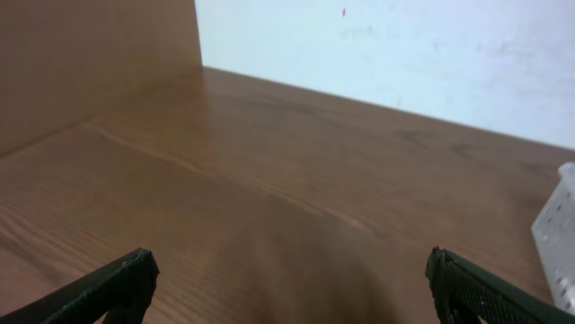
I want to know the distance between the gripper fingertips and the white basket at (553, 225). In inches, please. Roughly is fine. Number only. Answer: 14
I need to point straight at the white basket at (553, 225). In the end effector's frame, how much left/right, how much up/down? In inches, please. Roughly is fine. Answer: 11 right / 5 down
